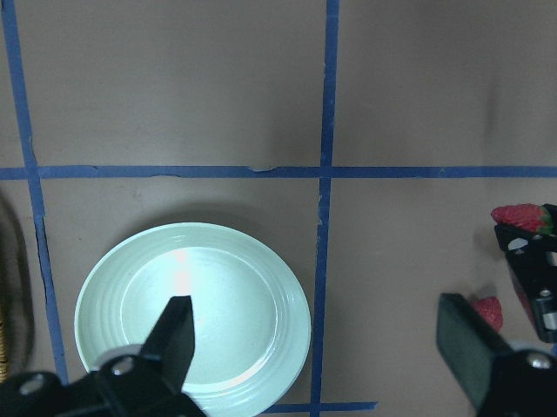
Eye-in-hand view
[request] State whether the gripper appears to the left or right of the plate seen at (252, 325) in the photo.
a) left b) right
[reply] b
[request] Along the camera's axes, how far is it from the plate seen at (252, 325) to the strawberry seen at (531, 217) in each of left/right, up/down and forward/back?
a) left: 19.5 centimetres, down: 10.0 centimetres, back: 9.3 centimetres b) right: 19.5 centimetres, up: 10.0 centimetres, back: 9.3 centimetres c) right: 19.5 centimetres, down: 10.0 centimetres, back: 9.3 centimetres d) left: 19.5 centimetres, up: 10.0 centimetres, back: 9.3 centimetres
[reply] b
